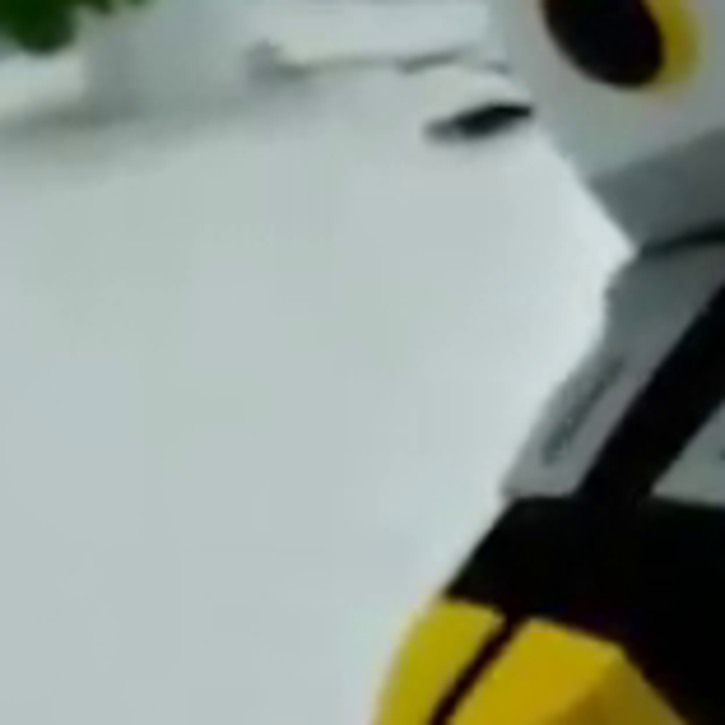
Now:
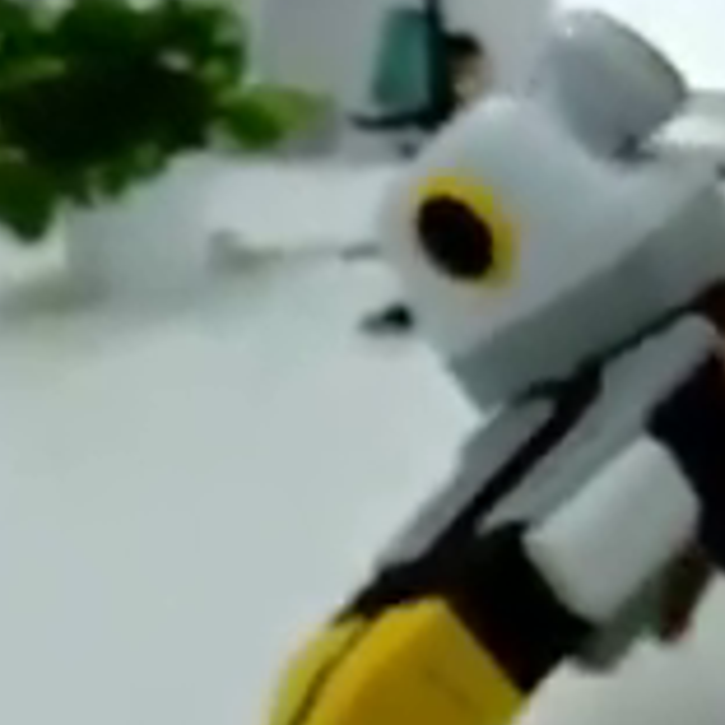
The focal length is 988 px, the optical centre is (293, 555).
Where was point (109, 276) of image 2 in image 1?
[137, 90]
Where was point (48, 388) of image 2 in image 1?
[57, 205]
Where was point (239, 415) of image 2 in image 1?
[284, 227]
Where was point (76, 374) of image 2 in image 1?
[91, 190]
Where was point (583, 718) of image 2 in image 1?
out of view
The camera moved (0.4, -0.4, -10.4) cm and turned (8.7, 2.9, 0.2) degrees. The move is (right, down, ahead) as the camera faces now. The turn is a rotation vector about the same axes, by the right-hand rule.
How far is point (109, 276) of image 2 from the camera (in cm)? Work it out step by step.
Same point in image 1: (137, 90)
Lens distortion: too large to triangulate
Estimated depth ≈ 87.6 cm
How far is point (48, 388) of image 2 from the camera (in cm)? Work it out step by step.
Same point in image 1: (57, 205)
Lens distortion: too large to triangulate
Estimated depth ≈ 64.9 cm
